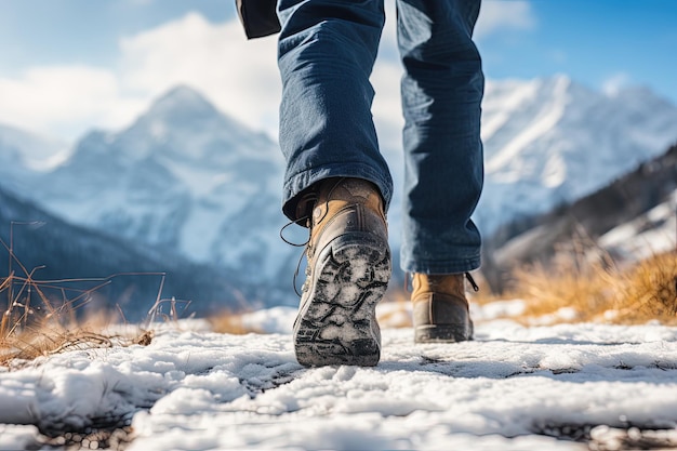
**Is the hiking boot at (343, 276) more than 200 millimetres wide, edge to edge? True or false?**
False.

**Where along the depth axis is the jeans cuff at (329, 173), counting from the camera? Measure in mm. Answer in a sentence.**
The distance between the lens and the jeans cuff at (329, 173) is 1096 millimetres.

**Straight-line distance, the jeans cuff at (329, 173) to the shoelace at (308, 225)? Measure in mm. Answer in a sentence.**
The shoelace at (308, 225) lies at a distance from the jeans cuff at (329, 173) of about 105 millimetres.

